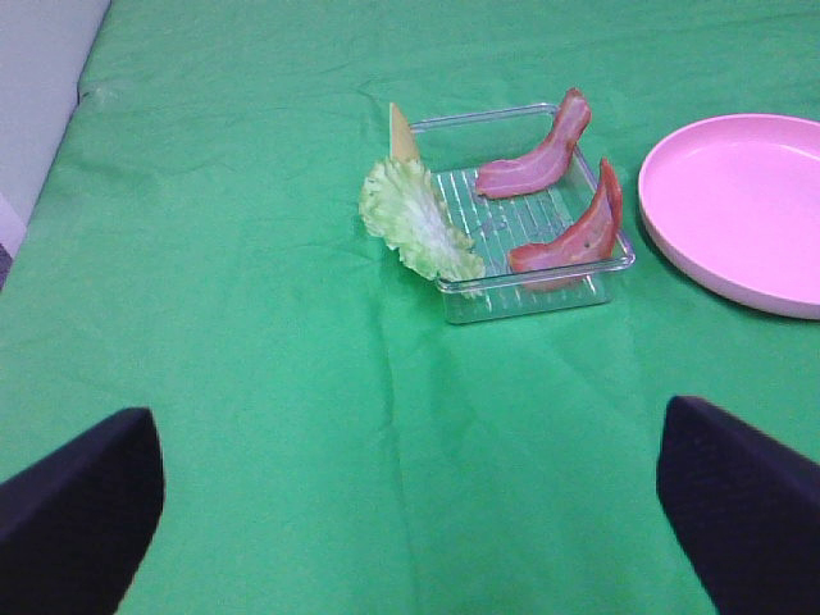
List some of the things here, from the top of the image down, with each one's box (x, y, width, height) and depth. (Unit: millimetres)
bacon slice: [475, 88, 116, 111], 539 mm
clear plastic tray: [411, 102, 223, 222], 562 mm
beige wedge-shaped food piece: [390, 102, 30, 59], 483 mm
pink plate: [638, 114, 182, 205], 511 mm
green lettuce leaf: [359, 158, 127, 123], 439 mm
bacon slice: [507, 159, 116, 132], 465 mm

